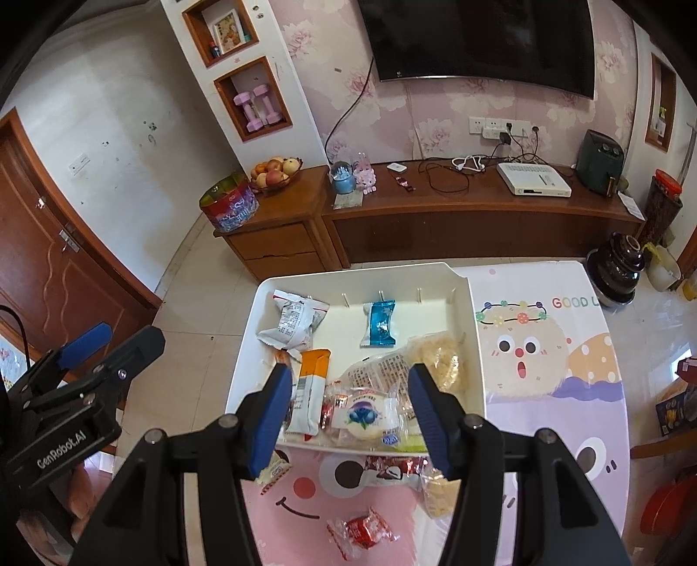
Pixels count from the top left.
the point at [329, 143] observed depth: 120.4 cm.
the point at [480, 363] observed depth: 26.1 cm.
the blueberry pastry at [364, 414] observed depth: 27.3 cm.
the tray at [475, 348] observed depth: 28.3 cm.
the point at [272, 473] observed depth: 31.0 cm.
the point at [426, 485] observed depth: 22.7 cm.
